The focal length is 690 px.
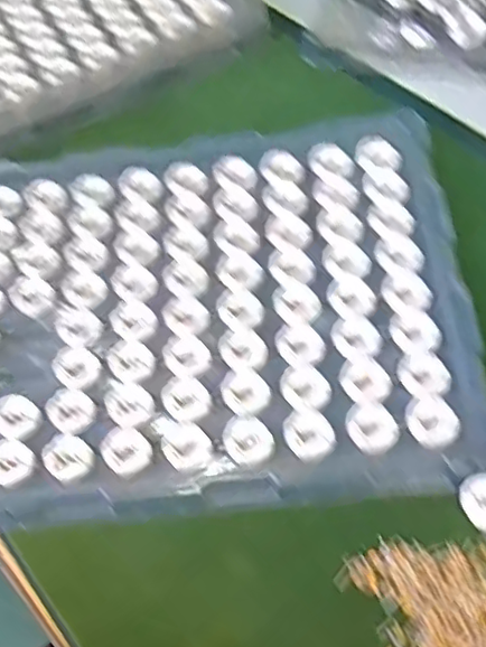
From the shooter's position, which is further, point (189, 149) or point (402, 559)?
point (189, 149)

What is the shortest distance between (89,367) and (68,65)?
25.1 cm

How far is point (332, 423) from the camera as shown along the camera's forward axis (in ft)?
1.143

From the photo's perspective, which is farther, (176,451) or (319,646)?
(176,451)

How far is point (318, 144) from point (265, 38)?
0.405ft

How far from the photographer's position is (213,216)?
446mm

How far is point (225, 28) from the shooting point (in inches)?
21.25

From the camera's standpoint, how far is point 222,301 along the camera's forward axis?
15.90 inches

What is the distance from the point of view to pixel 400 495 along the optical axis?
0.324m

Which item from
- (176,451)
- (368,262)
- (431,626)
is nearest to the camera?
(431,626)

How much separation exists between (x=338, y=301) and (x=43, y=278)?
7.14 inches

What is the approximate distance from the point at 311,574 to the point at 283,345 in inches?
4.97

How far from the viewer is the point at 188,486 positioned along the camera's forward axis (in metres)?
0.332

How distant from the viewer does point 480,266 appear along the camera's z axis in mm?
395

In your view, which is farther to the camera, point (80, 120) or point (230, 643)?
point (80, 120)

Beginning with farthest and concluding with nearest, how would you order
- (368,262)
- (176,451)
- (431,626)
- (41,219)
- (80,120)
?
(80,120) → (41,219) → (368,262) → (176,451) → (431,626)

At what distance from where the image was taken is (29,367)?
39.7 centimetres

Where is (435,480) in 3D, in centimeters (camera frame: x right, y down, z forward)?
(9.3, 7.7, 32.4)

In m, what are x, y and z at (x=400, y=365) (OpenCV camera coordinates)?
(0.084, 0.023, 0.364)

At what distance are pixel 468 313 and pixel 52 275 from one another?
0.248 metres

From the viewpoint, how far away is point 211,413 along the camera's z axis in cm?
36.1

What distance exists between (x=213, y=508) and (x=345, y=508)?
0.065 metres

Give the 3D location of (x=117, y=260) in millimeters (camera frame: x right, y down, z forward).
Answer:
(-77, -37, 431)
